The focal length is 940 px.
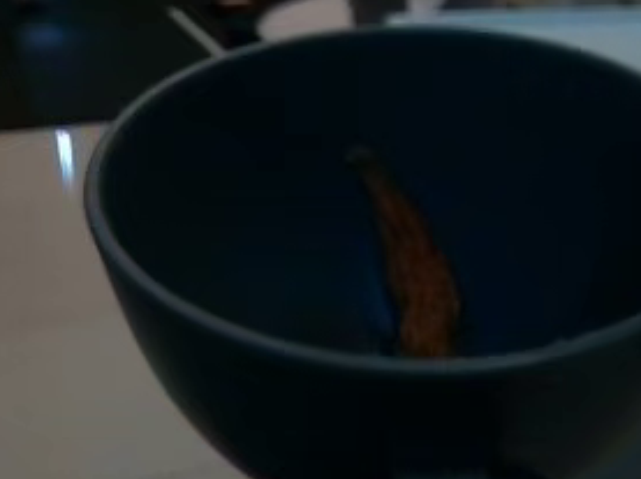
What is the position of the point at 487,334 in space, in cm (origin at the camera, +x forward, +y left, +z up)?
(18.3, -3.3, -1.9)

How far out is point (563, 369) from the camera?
101mm

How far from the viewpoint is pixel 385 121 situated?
0.568 ft

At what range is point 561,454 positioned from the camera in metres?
0.109

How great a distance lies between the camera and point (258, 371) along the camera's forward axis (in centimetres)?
10.5

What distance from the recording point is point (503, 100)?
16.6 centimetres

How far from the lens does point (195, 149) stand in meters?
0.160

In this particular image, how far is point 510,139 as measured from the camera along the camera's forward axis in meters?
0.169

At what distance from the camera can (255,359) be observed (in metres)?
0.103

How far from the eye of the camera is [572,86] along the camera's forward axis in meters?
0.157

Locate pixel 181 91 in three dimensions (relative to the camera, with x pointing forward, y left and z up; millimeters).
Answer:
(154, 22, 23)
